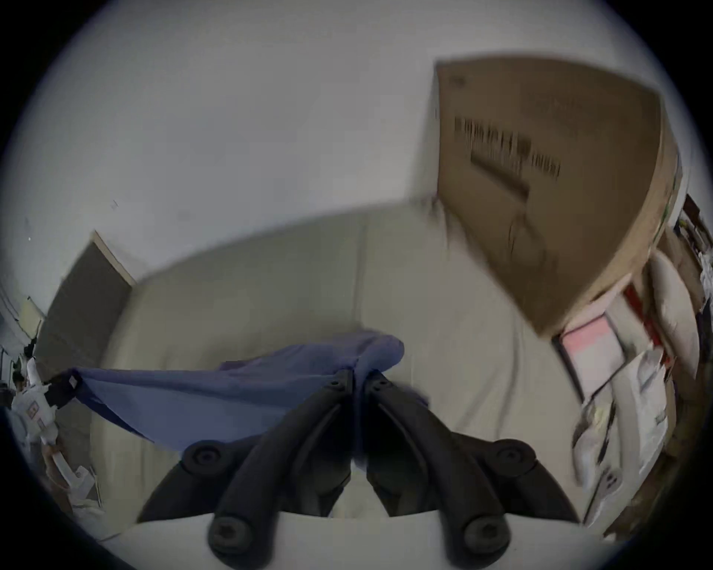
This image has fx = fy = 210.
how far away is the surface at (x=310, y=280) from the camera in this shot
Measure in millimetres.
475
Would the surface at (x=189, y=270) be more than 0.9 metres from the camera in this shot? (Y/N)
N
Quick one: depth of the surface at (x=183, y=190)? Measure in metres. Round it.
0.51
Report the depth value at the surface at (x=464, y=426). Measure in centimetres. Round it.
24
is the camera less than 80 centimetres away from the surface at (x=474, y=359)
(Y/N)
Y
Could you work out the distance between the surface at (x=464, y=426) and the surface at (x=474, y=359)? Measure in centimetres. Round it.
11
